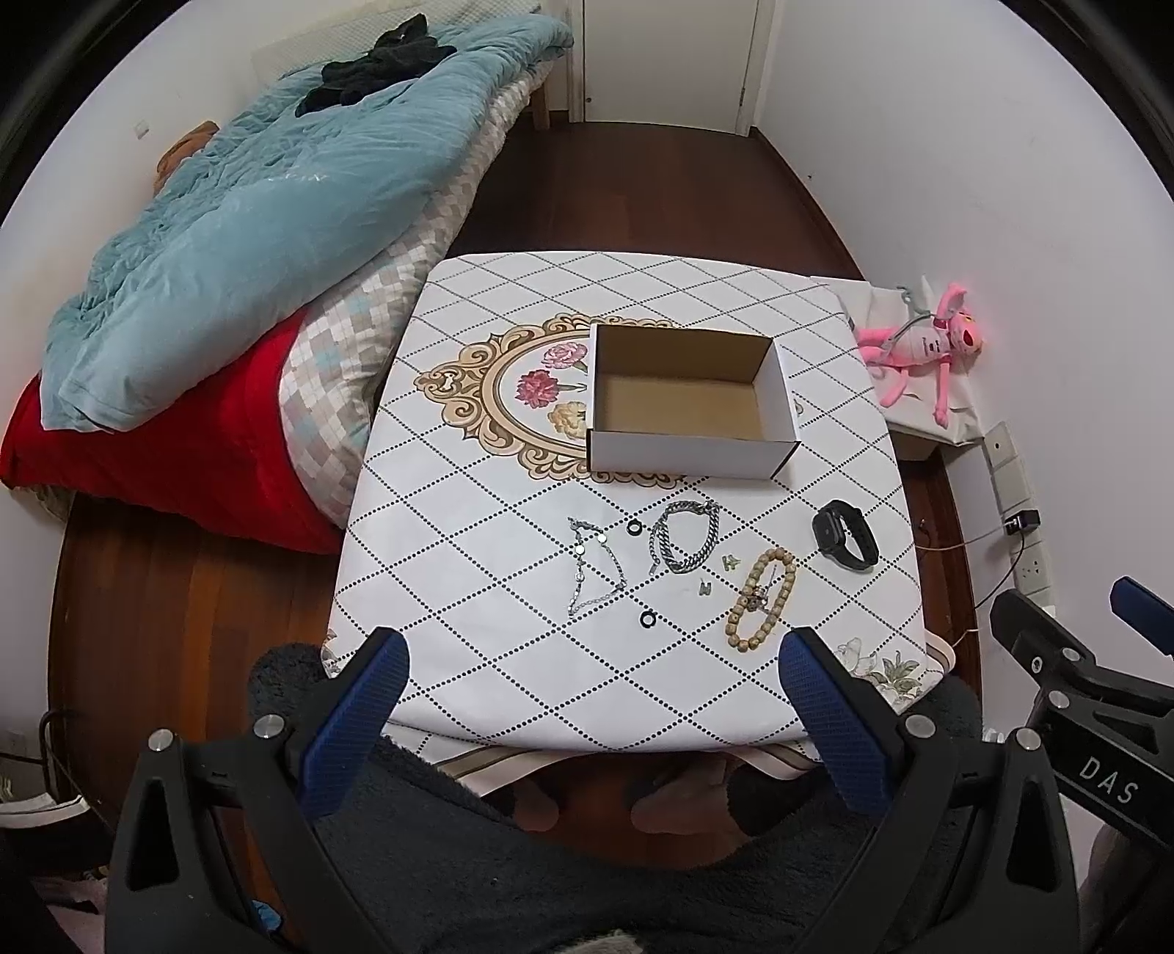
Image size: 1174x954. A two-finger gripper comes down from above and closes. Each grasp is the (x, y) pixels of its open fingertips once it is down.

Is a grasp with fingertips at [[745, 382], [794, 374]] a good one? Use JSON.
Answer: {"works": true}

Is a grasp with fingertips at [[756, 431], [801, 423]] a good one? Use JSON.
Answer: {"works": false, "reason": "off_balance"}

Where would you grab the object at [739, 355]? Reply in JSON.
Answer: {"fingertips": [[658, 480], [690, 431]]}

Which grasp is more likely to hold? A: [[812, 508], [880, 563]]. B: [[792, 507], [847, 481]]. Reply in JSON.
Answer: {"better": "A", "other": "misses"}

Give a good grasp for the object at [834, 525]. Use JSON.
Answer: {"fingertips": [[809, 550], [871, 521]]}

